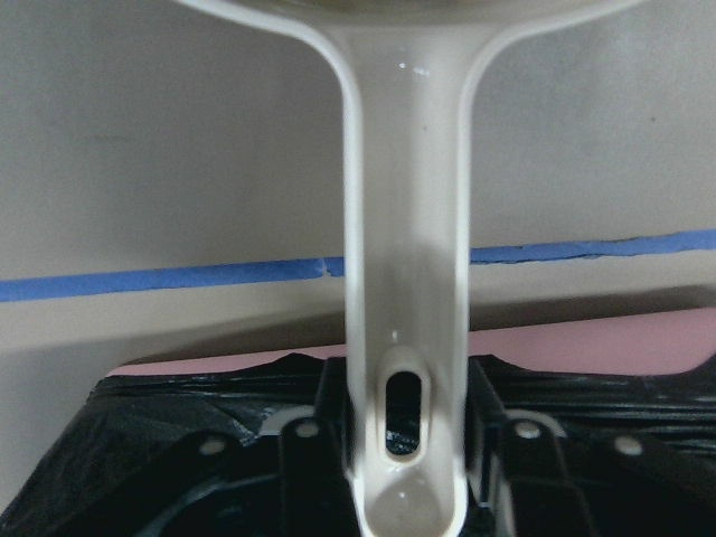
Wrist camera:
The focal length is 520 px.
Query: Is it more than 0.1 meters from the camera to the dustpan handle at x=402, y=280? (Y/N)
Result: Y
